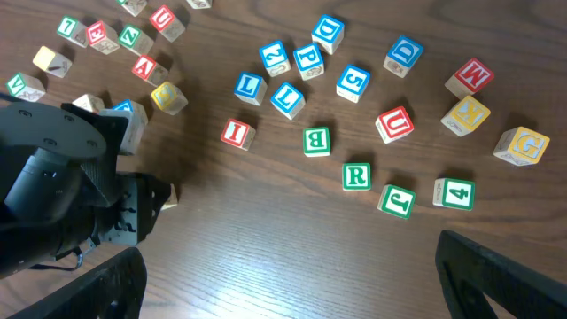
Which of the surface at (477, 83) and the surface at (156, 290) is at the front, depth-wise?
a: the surface at (156, 290)
b: the surface at (477, 83)
b
Which of the surface at (543, 280) and the surface at (375, 129) is at the front, depth-wise?
a: the surface at (375, 129)
b: the surface at (543, 280)
b
How far into the scene is the surface at (284, 256), counting from the camera?
a: 14 in
b: 7 in
a
Could you estimate how far the surface at (411, 294) is from the camera?
a: 20 in
b: 49 in
c: 31 in
d: 13 in
d
How far is the surface at (438, 294) from me, looking through this camera?
a: 3 in
b: 1 in
c: 6 in
d: 13 in
d
How much distance lies between the surface at (411, 294) and the surface at (375, 129), point to point?
a: 8 in
b: 11 in
a
